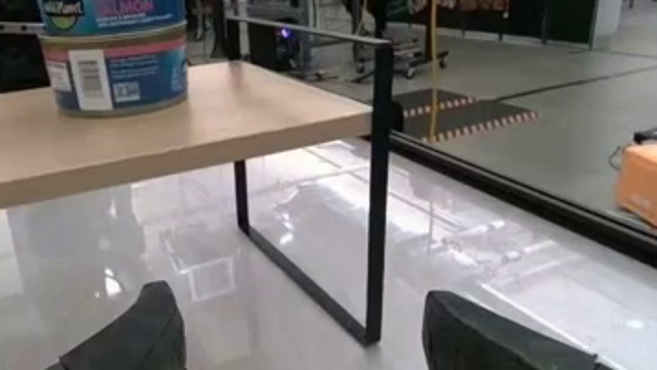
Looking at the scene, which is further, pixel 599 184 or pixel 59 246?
pixel 599 184

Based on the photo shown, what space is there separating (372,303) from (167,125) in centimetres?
16.1

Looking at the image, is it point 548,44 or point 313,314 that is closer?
point 313,314

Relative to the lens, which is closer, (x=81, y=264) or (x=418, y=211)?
(x=81, y=264)

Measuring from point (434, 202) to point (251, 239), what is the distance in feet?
0.591

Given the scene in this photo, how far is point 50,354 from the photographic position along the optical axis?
0.354 metres

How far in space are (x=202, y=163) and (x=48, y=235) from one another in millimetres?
334

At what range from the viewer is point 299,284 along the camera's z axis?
437mm

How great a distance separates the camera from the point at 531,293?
42.0 centimetres

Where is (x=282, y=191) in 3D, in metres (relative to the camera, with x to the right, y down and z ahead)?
(-0.050, 0.007, 0.621)

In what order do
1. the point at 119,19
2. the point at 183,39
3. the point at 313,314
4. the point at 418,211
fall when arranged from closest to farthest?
the point at 119,19
the point at 183,39
the point at 313,314
the point at 418,211

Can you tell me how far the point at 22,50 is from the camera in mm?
562

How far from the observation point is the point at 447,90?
14.620 ft

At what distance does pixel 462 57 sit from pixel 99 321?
5468mm

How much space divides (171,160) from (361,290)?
206 mm

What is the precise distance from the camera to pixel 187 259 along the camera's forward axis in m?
0.479

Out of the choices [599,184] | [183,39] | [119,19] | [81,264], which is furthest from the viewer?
[599,184]

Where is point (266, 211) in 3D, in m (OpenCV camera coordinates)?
(-0.062, 0.026, 0.569)

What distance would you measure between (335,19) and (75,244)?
17.983 ft

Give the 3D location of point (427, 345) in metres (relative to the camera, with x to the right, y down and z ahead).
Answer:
(0.017, 0.028, 0.104)

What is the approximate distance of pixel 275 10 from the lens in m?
5.350

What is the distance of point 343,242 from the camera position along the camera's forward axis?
50.1cm

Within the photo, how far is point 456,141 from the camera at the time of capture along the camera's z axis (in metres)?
3.302
